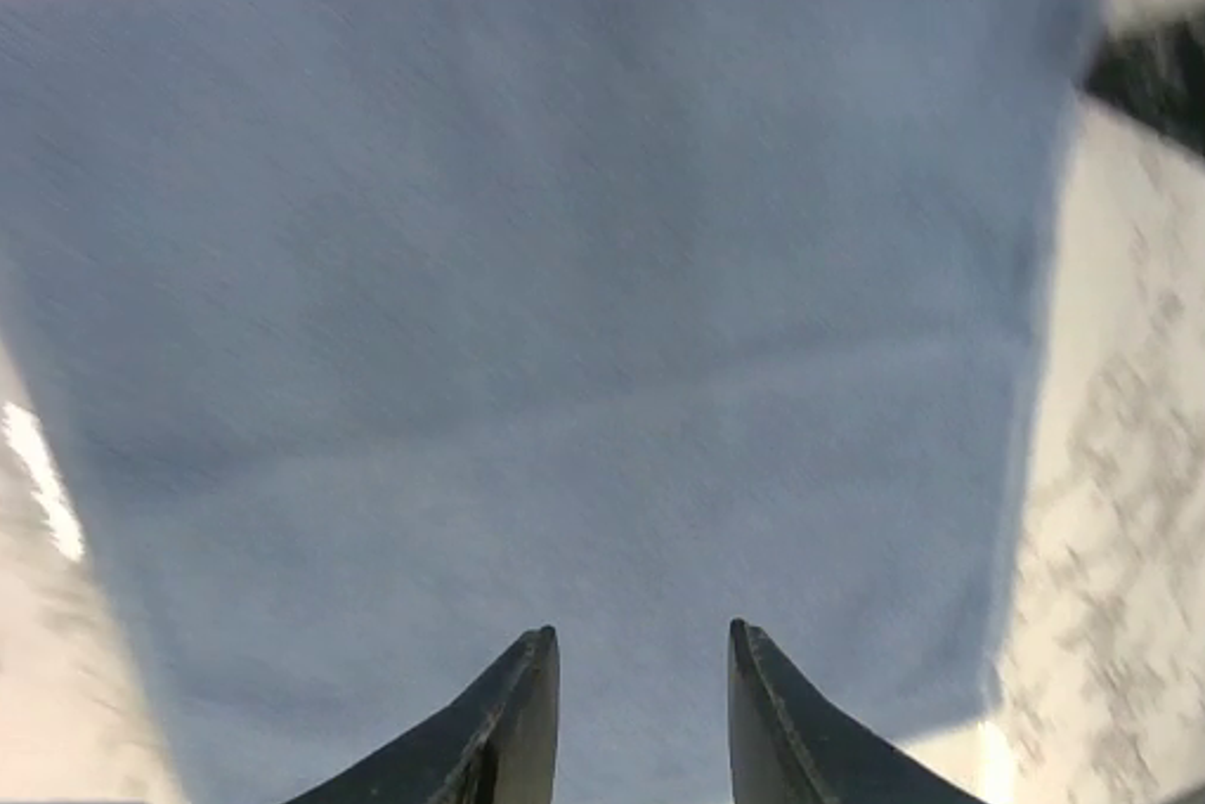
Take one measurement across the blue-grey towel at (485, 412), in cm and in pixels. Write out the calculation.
Real size ≈ 26.3 cm
Edges: (41, 412), (1031, 412)
Size in pixels = 1031 − 41 = 990 px
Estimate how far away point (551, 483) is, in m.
0.233
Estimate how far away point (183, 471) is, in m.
0.197
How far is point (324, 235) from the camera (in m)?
0.191
